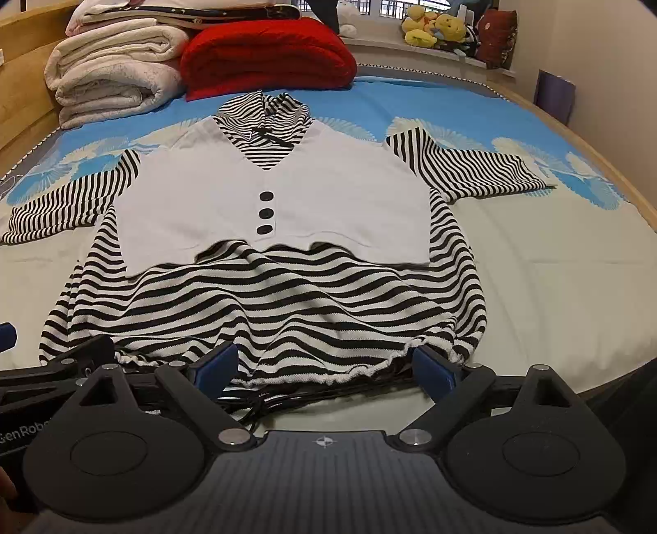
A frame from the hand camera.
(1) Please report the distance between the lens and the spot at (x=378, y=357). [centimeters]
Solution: 25.1 centimetres
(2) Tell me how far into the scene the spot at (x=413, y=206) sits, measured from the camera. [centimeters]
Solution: 42.5 centimetres
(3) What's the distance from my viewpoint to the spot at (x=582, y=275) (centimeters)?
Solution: 35.2 centimetres
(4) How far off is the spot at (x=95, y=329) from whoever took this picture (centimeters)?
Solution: 24.6 centimetres
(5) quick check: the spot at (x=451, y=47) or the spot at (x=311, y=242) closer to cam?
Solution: the spot at (x=311, y=242)
